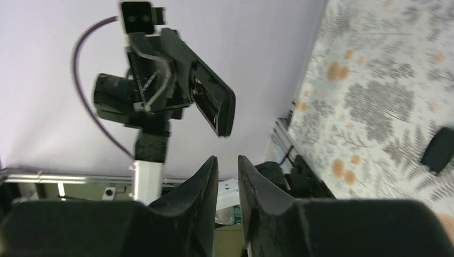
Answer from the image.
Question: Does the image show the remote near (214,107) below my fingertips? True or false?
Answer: False.

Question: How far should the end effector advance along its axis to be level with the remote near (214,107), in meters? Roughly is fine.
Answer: Approximately 0.03 meters.

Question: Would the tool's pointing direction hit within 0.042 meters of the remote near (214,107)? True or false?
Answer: True.

